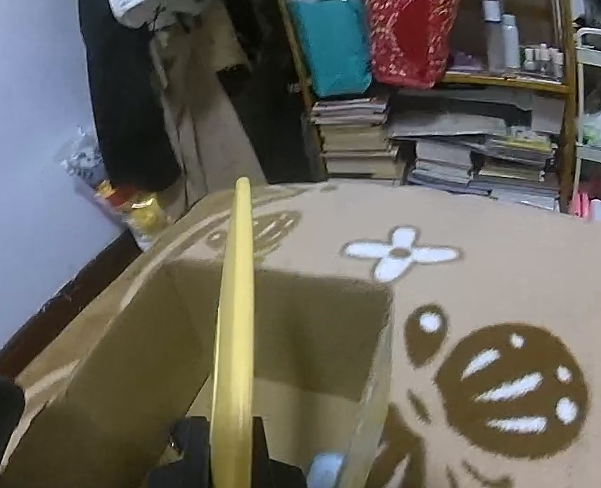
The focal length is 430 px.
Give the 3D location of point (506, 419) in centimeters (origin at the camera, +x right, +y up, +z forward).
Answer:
(14.3, -10.9, 25.0)

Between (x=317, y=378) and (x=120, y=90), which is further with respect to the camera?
(x=120, y=90)

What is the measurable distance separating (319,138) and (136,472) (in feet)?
3.36

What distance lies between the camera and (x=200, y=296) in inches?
10.57

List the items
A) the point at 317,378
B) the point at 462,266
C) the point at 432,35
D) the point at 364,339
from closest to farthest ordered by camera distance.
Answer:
the point at 364,339 < the point at 317,378 < the point at 462,266 < the point at 432,35

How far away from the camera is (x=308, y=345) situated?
0.27 m

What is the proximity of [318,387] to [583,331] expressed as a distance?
0.739 ft

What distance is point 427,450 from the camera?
244 millimetres

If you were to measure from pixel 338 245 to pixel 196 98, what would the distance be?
78.4cm

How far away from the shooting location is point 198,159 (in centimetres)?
114.9

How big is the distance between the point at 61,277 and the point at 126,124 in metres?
0.51

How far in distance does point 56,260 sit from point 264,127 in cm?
71.2

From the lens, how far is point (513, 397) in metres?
0.26

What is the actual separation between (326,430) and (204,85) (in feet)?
3.21

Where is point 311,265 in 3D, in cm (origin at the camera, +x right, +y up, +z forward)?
(1.1, -2.0, 41.8)

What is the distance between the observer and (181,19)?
3.072ft

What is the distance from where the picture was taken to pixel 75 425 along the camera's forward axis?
0.630 ft

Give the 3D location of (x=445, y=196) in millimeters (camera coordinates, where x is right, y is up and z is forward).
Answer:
(176, 62, 504)

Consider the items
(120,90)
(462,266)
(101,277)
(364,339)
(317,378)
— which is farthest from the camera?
(101,277)

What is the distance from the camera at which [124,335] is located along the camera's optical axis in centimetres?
22.9

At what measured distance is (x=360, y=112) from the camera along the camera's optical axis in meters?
1.06

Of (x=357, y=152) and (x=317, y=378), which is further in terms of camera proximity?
(x=357, y=152)

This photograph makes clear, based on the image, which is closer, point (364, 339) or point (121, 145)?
point (364, 339)
